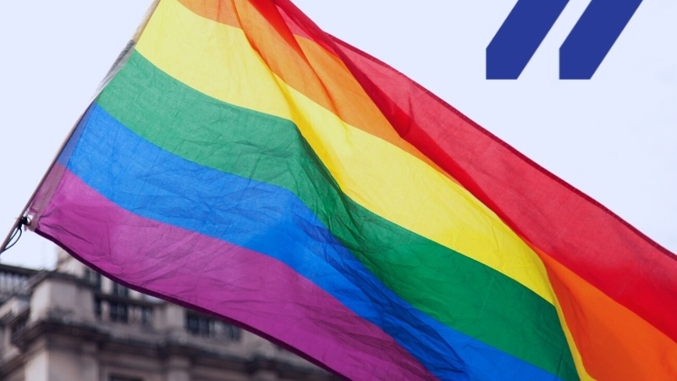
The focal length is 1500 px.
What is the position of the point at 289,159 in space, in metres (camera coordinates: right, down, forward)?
(-0.32, -0.20, 9.77)

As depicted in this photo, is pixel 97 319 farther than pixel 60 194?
Yes

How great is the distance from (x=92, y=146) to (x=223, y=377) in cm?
2922

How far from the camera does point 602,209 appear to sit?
10203mm

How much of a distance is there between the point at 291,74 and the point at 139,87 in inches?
40.5

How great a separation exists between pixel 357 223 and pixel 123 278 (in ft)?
5.24

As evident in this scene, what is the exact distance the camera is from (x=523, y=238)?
10000mm

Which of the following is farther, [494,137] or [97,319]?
[97,319]

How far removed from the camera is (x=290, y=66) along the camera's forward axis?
10094 mm

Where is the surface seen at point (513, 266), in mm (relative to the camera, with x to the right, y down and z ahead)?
(1158, 502, 9922)

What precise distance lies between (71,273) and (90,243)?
27.8 metres

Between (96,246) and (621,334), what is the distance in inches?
139

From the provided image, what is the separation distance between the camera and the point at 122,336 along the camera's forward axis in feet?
120

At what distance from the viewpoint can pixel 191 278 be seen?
936cm

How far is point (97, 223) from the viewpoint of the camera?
9.30 metres

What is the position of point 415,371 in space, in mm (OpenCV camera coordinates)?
(488, 1151, 9539)

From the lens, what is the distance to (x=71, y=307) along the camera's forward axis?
117 feet

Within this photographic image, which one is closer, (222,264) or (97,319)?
(222,264)

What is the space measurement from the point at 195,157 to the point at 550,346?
2.62 m

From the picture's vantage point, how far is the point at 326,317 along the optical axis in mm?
9539

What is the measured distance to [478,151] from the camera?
398 inches
